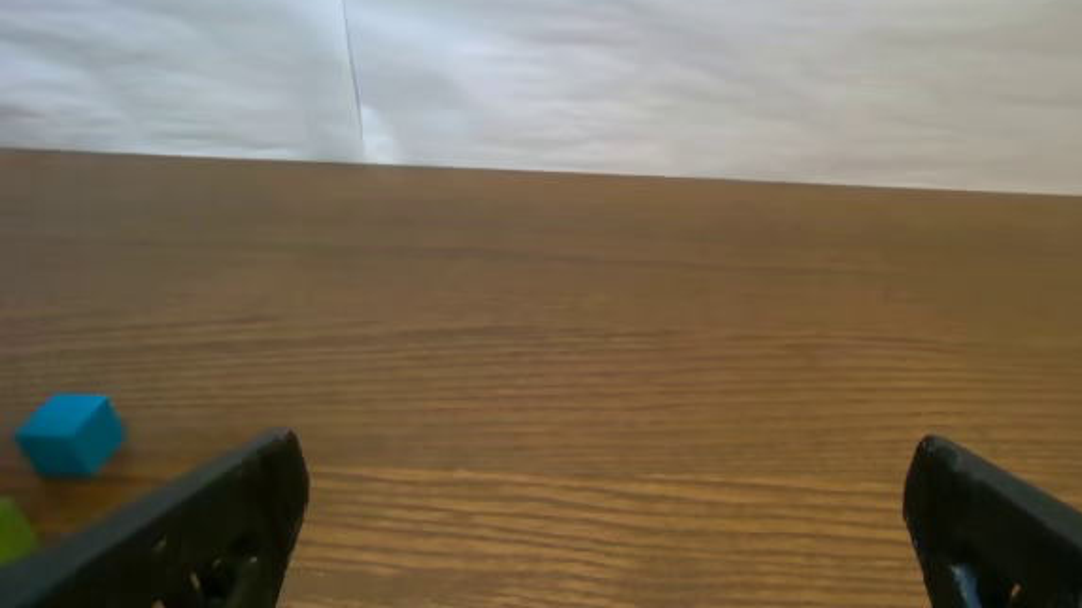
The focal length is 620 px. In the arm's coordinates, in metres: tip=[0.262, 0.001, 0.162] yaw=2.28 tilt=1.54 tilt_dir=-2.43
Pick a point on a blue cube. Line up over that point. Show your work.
Blue cube: at (68, 439)
Going straight down, the gripper lands: below the image
Offset right in the image ≈ -0.246 m
Offset up in the image ≈ 0.135 m
Image right, in the arm's axes = (cos(yaw), sin(yaw)) = (cos(2.28), sin(2.28)) = (-0.651, 0.759)
Image up, in the arm's axes = (-sin(yaw), cos(yaw)) = (-0.759, -0.651)
Move = offset right × image right + offset up × image up = -0.246 × (-0.651, 0.759) + 0.135 × (-0.759, -0.651) = (0.058, -0.275) m
Target = tip + move = (0.262, 0.001) + (0.058, -0.275) = (0.320, -0.274) m
Distance to move = √(0.058² + (-0.275)²) = 0.281 m
Lined up before moving (within 0.02 m)? 0.281 ≥ 0.02, so no
